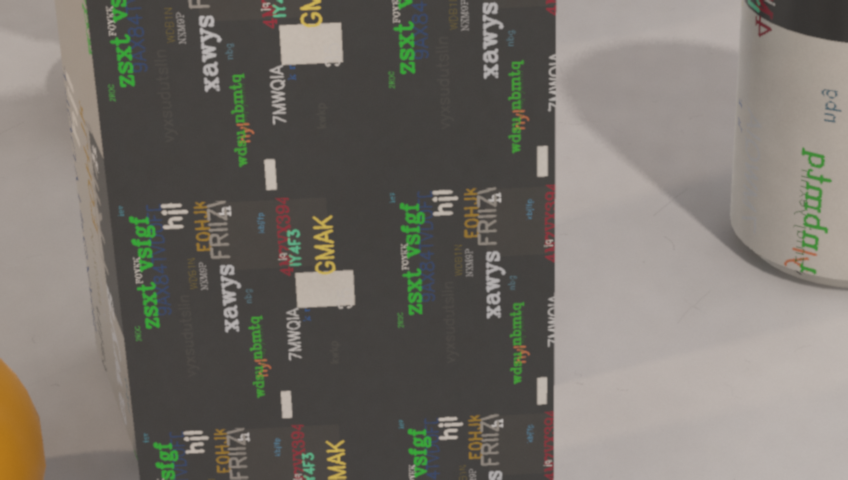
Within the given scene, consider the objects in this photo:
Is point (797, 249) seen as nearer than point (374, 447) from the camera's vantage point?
No

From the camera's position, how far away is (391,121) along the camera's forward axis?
1.372ft

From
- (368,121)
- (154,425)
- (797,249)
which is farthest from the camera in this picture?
(797,249)

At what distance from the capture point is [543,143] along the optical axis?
42.3cm

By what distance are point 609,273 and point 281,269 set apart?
216mm

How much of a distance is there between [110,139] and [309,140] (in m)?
0.04

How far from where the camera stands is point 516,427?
1.496ft

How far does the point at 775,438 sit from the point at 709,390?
0.03 m

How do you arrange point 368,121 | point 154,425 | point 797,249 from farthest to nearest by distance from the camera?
point 797,249, point 154,425, point 368,121

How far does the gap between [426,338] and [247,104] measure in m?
0.07

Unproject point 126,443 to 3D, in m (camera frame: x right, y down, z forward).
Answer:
(-0.082, 0.056, 0.553)

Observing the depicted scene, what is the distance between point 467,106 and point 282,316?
0.06m

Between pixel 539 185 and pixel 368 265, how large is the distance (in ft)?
0.13

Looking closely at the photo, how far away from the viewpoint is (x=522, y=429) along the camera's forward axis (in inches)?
17.97

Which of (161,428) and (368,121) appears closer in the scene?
(368,121)

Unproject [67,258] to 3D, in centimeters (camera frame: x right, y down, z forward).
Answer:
(-11.5, 0.6, 64.8)

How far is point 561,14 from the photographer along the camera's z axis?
82.2cm

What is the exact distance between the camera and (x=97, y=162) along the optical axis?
514 mm

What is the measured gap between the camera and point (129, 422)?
547 mm

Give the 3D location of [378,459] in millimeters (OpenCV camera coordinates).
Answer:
(-10, 50, 458)

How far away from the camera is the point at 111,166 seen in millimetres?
419

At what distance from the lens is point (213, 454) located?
45.5 centimetres
